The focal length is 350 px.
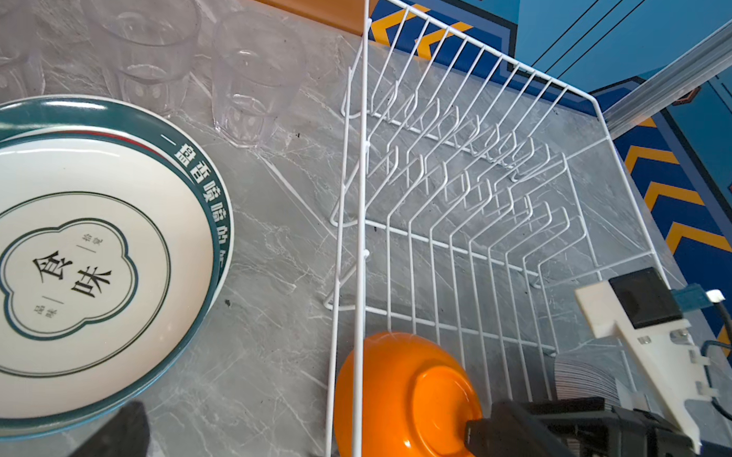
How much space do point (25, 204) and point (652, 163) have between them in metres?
0.97

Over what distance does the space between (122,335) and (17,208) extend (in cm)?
10.7

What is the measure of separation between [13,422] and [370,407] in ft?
0.65

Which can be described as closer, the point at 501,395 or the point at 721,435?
the point at 501,395

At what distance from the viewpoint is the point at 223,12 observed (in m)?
0.41

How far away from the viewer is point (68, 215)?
21.8 cm

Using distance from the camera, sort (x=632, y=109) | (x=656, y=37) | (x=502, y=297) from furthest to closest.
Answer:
(x=632, y=109) > (x=656, y=37) > (x=502, y=297)

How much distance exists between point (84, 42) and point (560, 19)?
66.6 centimetres

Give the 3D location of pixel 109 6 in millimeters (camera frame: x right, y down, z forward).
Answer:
(-270, -220, 335)

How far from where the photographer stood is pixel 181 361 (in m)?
0.24

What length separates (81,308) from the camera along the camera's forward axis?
20.1 centimetres

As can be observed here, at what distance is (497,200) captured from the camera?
490mm

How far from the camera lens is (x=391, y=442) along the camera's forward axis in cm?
22.8

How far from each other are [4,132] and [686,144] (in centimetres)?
97.7

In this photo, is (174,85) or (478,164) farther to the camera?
(478,164)

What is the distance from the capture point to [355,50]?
500mm

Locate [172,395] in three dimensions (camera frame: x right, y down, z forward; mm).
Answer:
(-136, 109, 234)

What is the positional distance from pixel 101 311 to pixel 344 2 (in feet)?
1.60

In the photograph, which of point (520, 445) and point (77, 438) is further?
point (77, 438)

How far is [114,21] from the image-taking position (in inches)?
13.01

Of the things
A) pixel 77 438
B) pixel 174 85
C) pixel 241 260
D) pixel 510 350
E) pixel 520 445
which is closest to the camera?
pixel 520 445

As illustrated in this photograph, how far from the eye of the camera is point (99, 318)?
204 mm

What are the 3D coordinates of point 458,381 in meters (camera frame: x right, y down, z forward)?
(0.061, 0.098, 0.255)
